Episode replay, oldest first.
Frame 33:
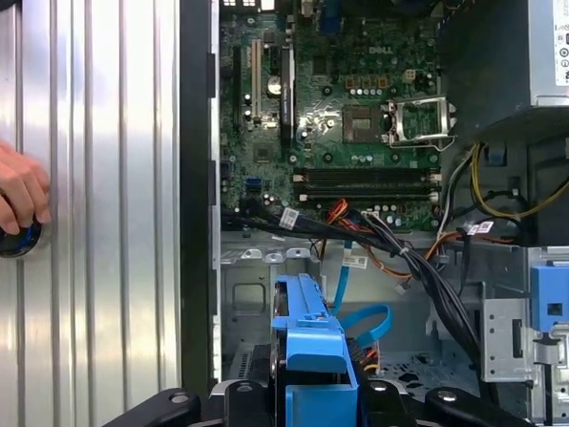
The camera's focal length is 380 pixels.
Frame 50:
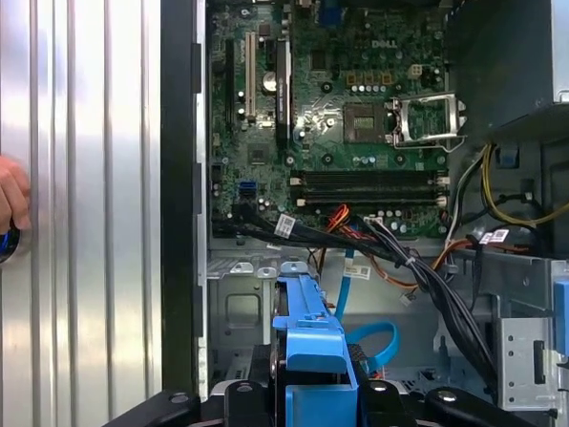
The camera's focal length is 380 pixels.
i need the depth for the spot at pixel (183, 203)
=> 23.0 cm
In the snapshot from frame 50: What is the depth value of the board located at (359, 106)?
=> 39.5 cm
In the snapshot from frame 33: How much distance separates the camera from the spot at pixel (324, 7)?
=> 40.5 cm
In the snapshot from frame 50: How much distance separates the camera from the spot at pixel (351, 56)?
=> 39.7 cm
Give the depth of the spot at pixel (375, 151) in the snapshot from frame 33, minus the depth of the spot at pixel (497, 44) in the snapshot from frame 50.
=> 10.7 cm
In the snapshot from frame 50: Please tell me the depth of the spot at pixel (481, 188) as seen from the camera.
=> 38.1 cm
